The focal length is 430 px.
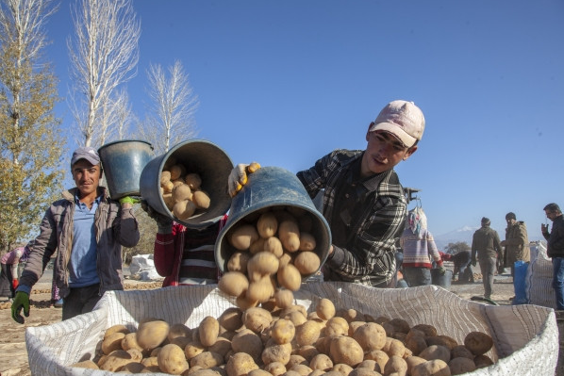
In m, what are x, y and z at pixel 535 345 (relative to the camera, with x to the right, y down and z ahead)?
(0.80, 0.50, 1.34)

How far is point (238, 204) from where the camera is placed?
1972mm

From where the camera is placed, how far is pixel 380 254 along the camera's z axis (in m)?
2.64

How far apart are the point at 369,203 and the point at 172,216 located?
1.16 m

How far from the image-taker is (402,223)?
268 cm

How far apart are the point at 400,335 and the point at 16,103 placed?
19412mm

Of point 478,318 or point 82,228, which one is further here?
point 82,228

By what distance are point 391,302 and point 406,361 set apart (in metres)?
0.69

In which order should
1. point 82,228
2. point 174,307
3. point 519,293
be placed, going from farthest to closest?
1. point 519,293
2. point 82,228
3. point 174,307

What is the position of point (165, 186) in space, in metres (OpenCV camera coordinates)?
(-0.63, -0.01, 2.34)

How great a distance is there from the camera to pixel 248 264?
1.98 m

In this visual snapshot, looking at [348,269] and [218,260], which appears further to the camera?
[348,269]

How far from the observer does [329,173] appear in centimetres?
278

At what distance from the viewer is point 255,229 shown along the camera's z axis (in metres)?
2.07

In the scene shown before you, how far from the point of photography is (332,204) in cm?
273

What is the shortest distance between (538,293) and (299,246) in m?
6.31

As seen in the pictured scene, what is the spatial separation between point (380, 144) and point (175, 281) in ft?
5.22

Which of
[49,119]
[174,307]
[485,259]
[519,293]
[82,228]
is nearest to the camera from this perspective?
[174,307]

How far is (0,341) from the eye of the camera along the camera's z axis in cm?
542

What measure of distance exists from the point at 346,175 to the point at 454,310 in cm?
101

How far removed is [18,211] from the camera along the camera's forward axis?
1518 cm

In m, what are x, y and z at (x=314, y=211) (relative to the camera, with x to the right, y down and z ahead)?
(0.14, 0.10, 1.88)

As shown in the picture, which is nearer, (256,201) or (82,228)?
(256,201)
